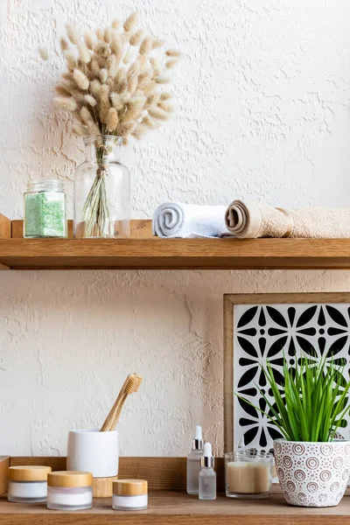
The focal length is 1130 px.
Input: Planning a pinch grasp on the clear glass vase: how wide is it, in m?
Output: approximately 0.09 meters
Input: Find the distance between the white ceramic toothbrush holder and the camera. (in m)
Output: approximately 1.79 meters
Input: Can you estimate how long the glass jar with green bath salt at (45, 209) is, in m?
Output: approximately 0.09 meters
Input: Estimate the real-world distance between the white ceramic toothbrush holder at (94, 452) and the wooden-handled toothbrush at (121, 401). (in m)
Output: approximately 0.10 meters
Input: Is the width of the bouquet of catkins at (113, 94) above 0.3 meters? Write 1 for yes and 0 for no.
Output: 0
